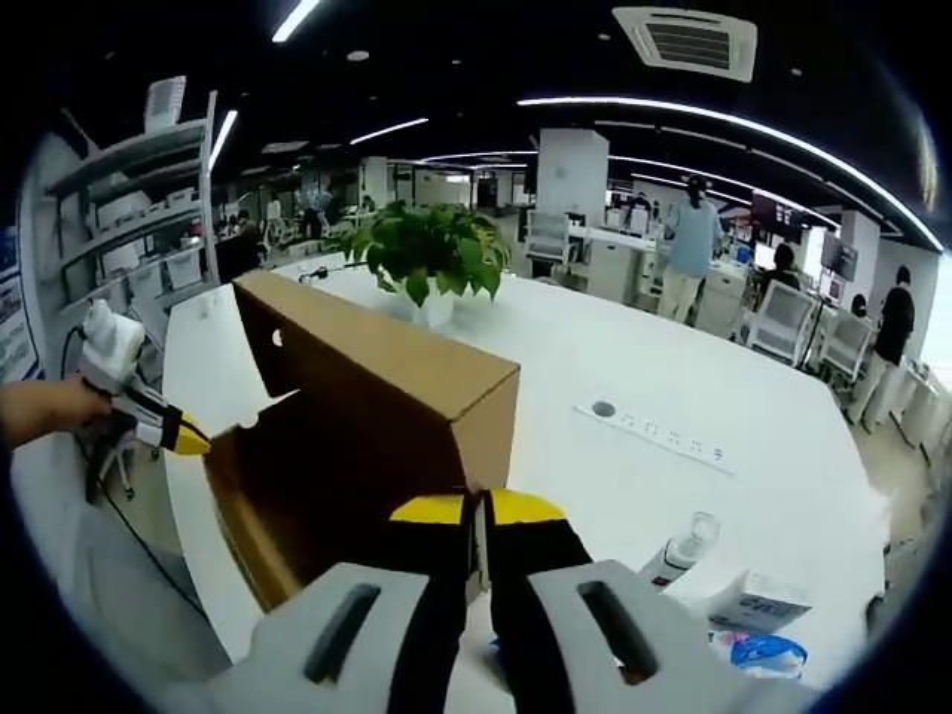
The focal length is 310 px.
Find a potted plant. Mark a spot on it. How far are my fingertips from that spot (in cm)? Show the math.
Where the fingertips would meet: at (503, 479), depth ≈ 12.8 cm
Potted plant: at (438, 252), depth ≈ 61.9 cm
Forward = object depth − fingertip depth = 61.9 − 12.8 = 49.1 cm
Right of the fingertips ≈ -9.3 cm
Down from the fingertips ≈ -26.0 cm
Straight-line distance = √(forward² + right² + down²) = √(49.1² + (-9.3)² + (-26.0)²) = 56.3 cm
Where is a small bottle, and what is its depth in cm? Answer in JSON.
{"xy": [686, 549], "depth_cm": 15.9}
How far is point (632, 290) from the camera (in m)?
2.962
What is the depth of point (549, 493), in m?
0.334
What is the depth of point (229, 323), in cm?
75.0
